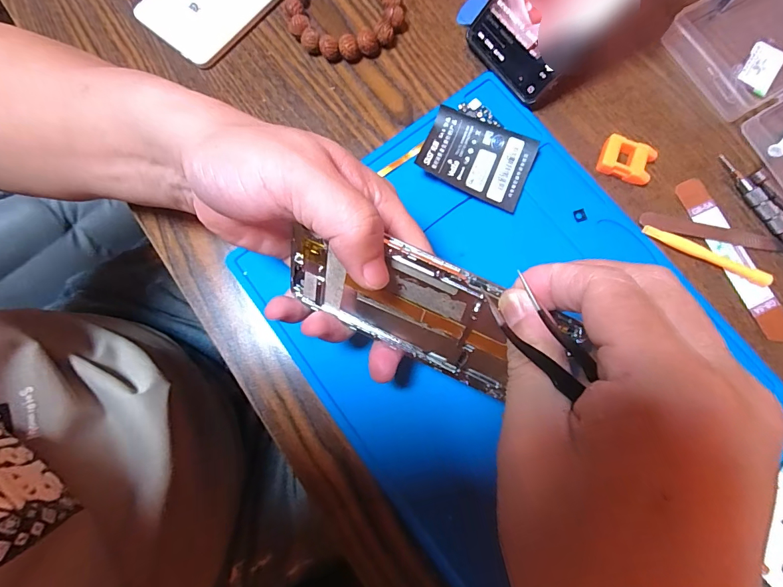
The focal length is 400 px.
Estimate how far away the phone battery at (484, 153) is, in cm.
27.0
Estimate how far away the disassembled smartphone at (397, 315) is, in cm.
19.6
